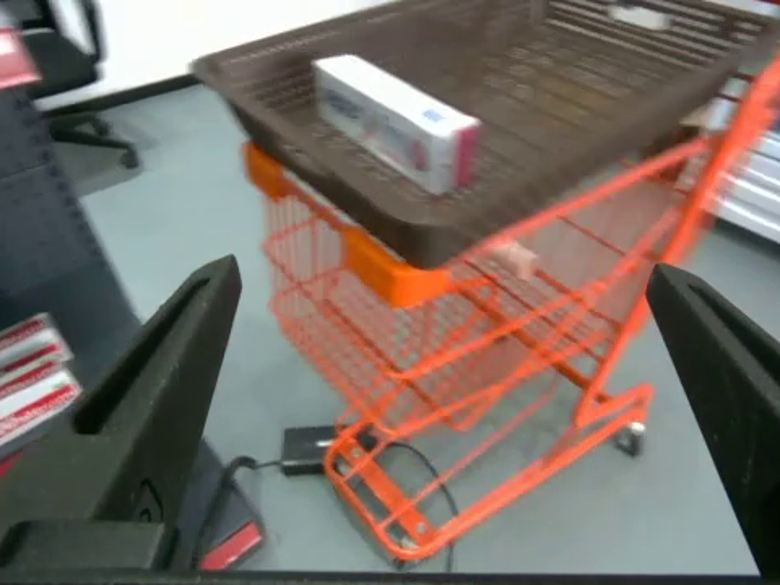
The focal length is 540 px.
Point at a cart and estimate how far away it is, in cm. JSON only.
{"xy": [537, 64], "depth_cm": 61.9}
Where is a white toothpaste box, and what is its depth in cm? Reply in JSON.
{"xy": [418, 132], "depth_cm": 42.0}
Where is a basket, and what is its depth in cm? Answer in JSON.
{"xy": [577, 82], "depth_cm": 59.4}
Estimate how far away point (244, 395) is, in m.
1.258
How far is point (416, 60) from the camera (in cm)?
61.3
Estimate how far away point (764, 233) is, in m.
1.584
